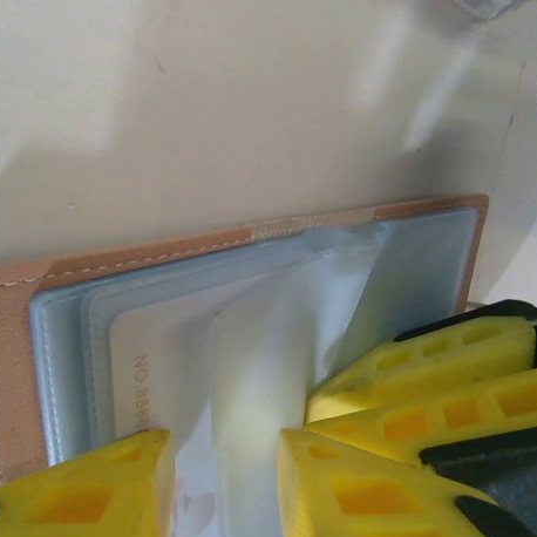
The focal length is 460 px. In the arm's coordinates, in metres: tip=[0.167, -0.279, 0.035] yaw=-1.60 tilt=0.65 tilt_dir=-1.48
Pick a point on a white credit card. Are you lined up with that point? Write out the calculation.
White credit card: at (161, 368)
Where the gripper would land, going straight down: (196, 426)
Gap right in the image ≈ -0.009 m
Gap up in the image ≈ 0.018 m
Image right, in the arm's axes = (cos(yaw), sin(yaw)) = (cos(-1.60), sin(-1.60)) = (-0.029, -1.000)
Image up, in the arm's axes = (-sin(yaw), cos(yaw)) = (1.000, -0.029)
Move = gap right × image right + gap up × image up = -0.009 × (-0.029, -1.000) + 0.018 × (1.000, -0.029) = (0.018, 0.008) m
Target = tip + move = (0.167, -0.279) + (0.018, 0.008) = (0.185, -0.271) m
Length of the move = √(0.018² + 0.008²) = 0.01970 m
Lined up (within 0.02 m)? 0.01970 < 0.02, so yes
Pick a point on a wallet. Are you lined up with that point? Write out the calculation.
Wallet: at (202, 337)
Where the gripper would land, going straight down: (196, 426)
Gap right in the image ≈ 0.002 m
Gap up in the image ≈ 0.021 m
Image right, in the arm's axes = (cos(yaw), sin(yaw)) = (cos(-1.60), sin(-1.60)) = (-0.029, -1.000)
Image up, in the arm's axes = (-sin(yaw), cos(yaw)) = (1.000, -0.029)
Move = gap right × image right + gap up × image up = 0.002 × (-0.029, -1.000) + 0.021 × (1.000, -0.029) = (0.021, -0.003) m
Target = tip + move = (0.167, -0.279) + (0.021, -0.003) = (0.188, -0.282) m
Length of the move = √(0.021² + (-0.003)²) = 0.021 m
Lined up (within 0.02 m)? 0.021 ≥ 0.02, so no
